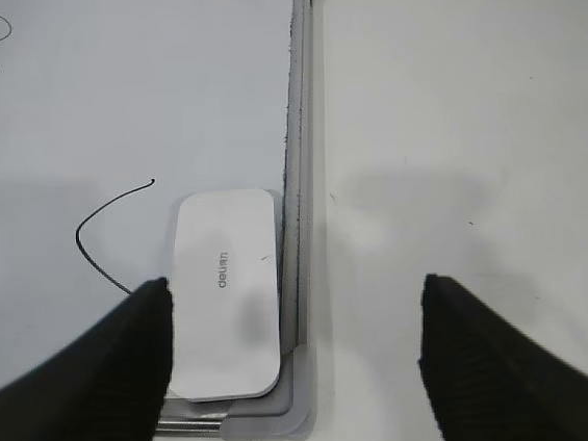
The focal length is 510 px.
Which sits closer to the camera, the spot at (117, 364) or the spot at (25, 193), in this frame? Use a full sentence. Looking at the spot at (117, 364) and the spot at (25, 193), what sits nearer the lens is the spot at (117, 364).
60 cm — is the spot at (416, 206) closer than that to the camera? Return a boolean. true
In this photo, does the spot at (584, 117) lie less than 30 cm from the point the shot was taken from? Return a boolean. false
The spot at (399, 4) is less than 24 cm from camera, true? Return a boolean. false
Camera distance of the spot at (187, 320)? Use a full sentence. The spot at (187, 320) lies at roughly 26.9 cm from the camera.
Calculate the distance from the spot at (25, 193) to the spot at (416, 206). Use a full sentence. The Euclidean distance from the spot at (25, 193) to the spot at (416, 206) measures 27.1 cm.
